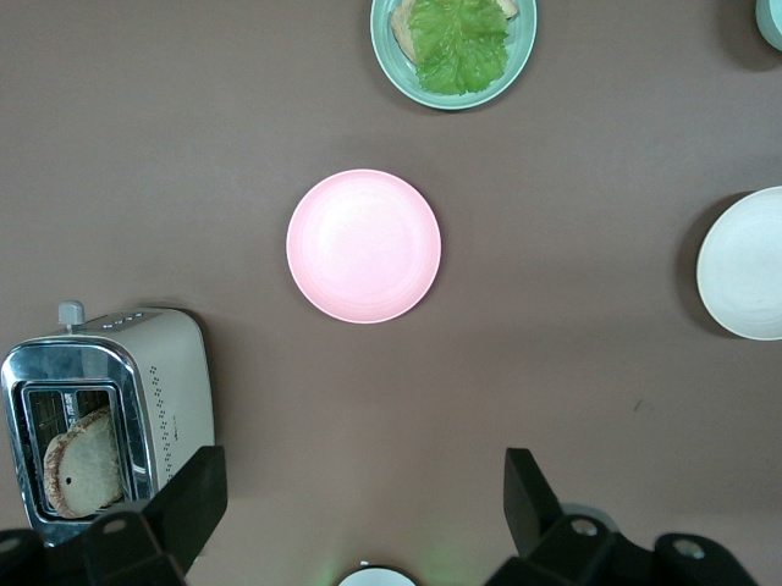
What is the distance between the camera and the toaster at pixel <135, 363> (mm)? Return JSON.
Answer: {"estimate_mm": 487}
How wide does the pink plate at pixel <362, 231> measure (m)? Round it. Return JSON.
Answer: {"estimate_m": 0.20}
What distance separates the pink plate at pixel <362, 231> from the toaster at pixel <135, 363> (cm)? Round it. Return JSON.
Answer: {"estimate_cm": 30}
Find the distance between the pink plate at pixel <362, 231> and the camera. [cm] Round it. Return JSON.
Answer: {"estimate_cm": 61}
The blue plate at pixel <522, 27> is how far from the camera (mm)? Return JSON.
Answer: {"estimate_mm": 549}
